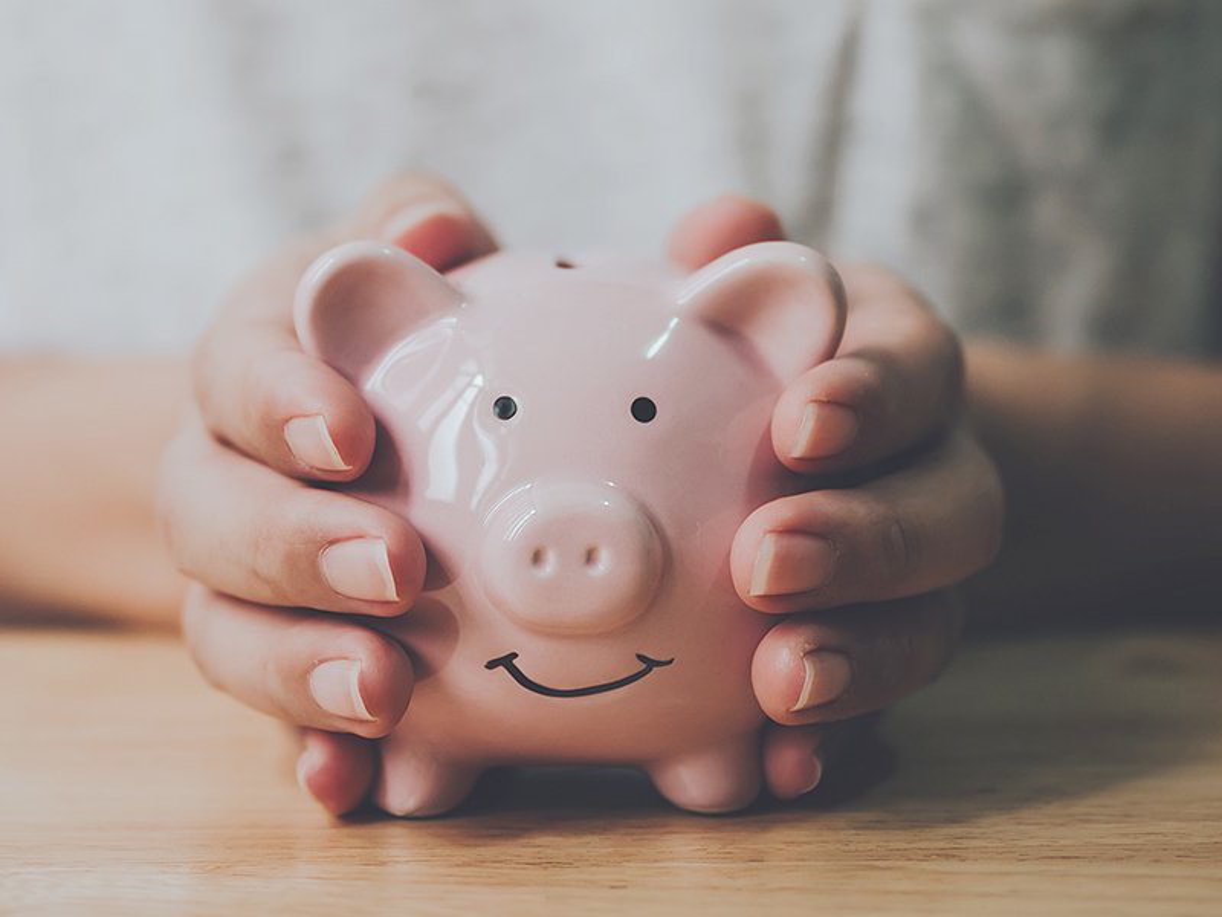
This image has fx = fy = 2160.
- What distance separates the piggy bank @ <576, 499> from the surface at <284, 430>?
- about 4.6cm
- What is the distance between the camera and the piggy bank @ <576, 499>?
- about 30.2cm
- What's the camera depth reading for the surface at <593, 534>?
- about 30.1cm
